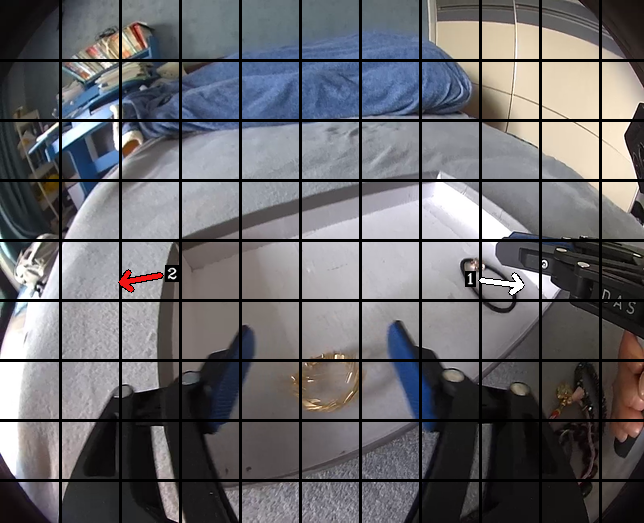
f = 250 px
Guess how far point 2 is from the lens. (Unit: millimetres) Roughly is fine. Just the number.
200
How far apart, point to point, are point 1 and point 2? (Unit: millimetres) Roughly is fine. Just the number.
393
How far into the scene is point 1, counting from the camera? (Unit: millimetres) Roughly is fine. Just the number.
168
